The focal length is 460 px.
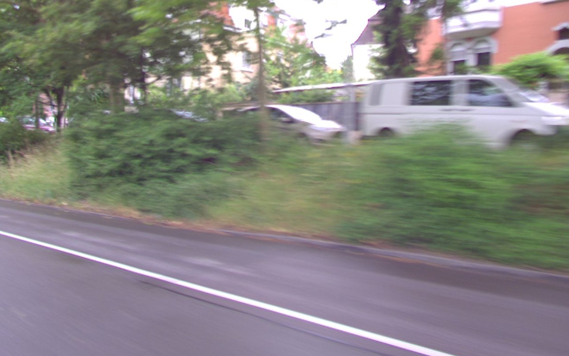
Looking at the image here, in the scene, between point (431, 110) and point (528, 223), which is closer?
point (528, 223)

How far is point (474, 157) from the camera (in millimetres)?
6431

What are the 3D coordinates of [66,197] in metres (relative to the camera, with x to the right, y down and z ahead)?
(-6.40, 0.56, 13.20)

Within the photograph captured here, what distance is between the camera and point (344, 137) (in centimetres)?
1094

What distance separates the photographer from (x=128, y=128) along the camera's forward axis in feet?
39.4

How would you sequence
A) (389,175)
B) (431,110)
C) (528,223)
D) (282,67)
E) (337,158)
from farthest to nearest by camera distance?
(282,67), (431,110), (337,158), (389,175), (528,223)

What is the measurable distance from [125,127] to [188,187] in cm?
347

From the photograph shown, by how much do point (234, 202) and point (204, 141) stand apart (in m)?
2.43

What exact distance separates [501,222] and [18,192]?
1444cm

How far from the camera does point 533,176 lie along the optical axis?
6.71 meters

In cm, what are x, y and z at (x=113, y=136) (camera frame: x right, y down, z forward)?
(-468, -108, 1228)

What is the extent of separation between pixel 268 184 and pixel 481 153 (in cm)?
448

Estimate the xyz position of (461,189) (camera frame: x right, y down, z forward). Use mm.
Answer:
(2320, 136, 6366)

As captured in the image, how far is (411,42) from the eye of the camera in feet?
66.1

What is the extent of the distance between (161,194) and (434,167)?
6370 millimetres

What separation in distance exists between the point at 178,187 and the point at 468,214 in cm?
663

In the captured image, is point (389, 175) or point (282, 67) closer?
point (389, 175)

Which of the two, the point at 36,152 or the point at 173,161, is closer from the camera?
the point at 173,161

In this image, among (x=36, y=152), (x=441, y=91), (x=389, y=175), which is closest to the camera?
(x=389, y=175)

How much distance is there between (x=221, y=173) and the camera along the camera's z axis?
10.7 metres

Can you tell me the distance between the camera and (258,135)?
12153mm

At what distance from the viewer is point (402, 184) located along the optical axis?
722cm

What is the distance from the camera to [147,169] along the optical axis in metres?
11.5
